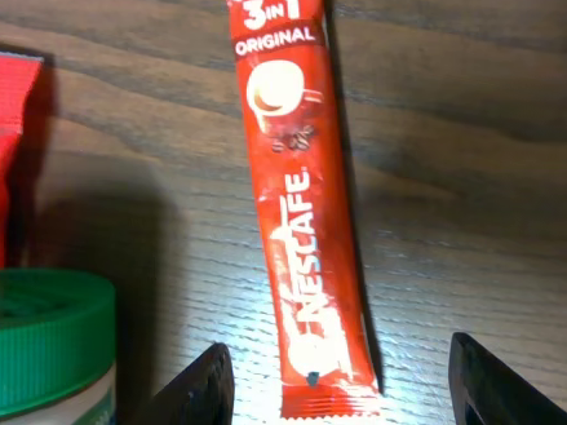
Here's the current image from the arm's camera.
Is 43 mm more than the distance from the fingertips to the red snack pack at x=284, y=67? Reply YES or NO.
NO
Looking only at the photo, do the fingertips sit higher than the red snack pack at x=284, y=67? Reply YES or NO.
NO
